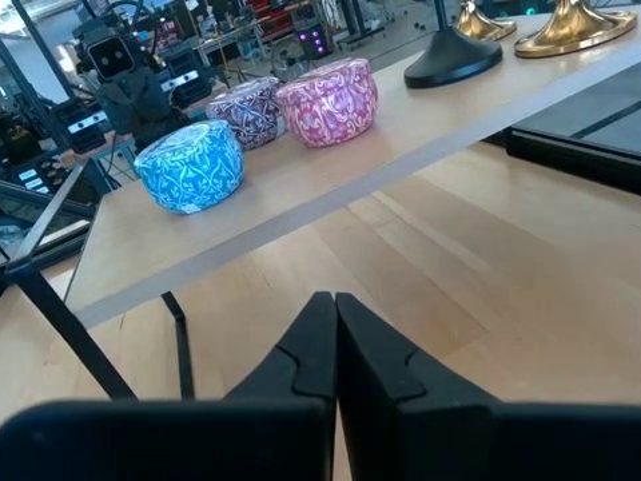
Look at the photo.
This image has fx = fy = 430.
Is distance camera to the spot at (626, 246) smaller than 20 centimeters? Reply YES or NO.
NO
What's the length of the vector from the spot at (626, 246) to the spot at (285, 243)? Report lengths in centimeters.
~31.7 centimeters
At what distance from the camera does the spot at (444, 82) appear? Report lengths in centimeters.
~29.8 centimeters
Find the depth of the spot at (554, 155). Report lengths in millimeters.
~448 millimeters
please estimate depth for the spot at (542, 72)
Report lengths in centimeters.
~25.6 centimeters
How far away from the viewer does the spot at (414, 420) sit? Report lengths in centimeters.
~5.5 centimeters
